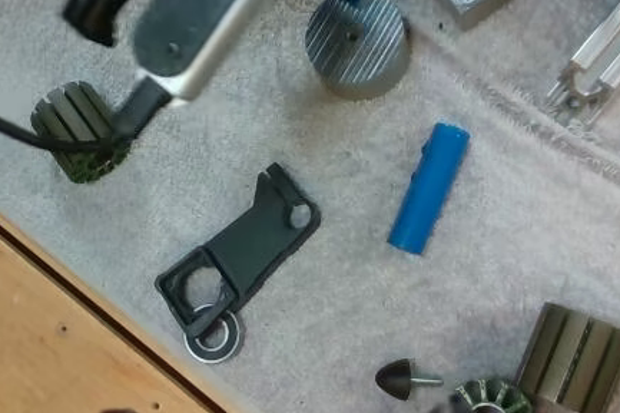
If fog creeps into the image from the top edge, which of the metal fixture at pixel (x=574, y=360) or the grey knurled disc at pixel (x=358, y=52) is swallowed first? the grey knurled disc
For someone opposite the camera, to bring the metal fixture at pixel (x=574, y=360) closer to the smooth blue cylinder at pixel (x=444, y=149), should I say move it to your left or right? right
Coming at the metal fixture at pixel (x=574, y=360) from the side opposite the grey knurled disc at pixel (x=358, y=52): is that the left or right in the camera image? right
